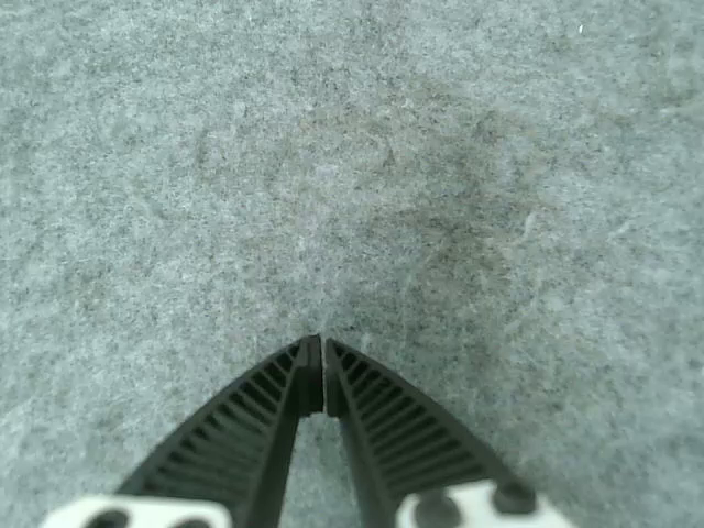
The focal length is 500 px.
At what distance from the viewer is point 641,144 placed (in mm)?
179

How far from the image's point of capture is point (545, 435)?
5.91 inches

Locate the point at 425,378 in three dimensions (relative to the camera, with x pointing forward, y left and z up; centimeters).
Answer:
(15.4, -2.3, -3.5)

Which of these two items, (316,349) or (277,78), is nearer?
(316,349)

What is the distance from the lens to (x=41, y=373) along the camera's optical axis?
0.151m

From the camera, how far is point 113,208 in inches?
6.57

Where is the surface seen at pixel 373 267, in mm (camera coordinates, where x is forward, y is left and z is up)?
(163, -8, -1)

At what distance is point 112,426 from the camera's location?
0.483 feet

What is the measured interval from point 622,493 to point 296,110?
0.161 meters

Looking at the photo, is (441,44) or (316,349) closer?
(316,349)

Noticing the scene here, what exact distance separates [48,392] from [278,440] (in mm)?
95

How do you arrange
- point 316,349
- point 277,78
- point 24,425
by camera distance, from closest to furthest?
point 316,349, point 24,425, point 277,78

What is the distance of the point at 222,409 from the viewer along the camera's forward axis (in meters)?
0.100

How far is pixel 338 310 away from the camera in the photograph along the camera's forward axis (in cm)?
15.9

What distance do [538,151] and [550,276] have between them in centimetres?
4.6

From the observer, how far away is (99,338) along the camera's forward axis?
155 millimetres

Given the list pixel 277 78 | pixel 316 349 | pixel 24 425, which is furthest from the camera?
pixel 277 78

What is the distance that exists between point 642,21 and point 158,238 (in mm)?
200

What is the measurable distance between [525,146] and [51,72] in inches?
6.82

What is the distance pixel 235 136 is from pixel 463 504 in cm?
14.3

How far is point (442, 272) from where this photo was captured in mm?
163

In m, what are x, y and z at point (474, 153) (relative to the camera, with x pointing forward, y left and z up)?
(0.176, -0.044, 0.039)
